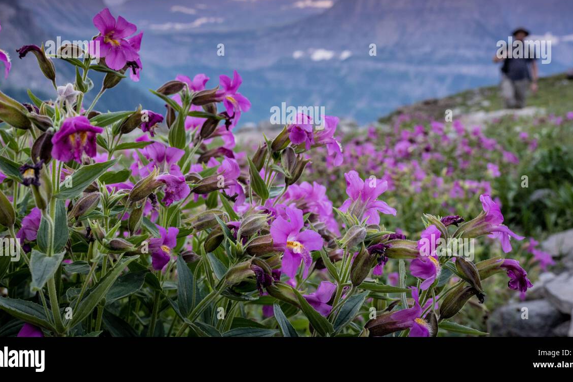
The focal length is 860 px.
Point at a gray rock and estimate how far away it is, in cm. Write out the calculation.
Pixel: (527, 326)
Endpoints: (487, 323), (565, 315)
Apparent size = sqrt((565 - 487)^2 + (323 - 315)^2) = 78 px
Real size ≈ 27.0 cm
Distance = focal length * real size / apparent size = 860 * 27.0 / 78 = 297.7 cm
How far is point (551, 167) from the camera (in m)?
4.238
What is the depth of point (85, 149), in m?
1.137
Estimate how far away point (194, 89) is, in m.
1.551
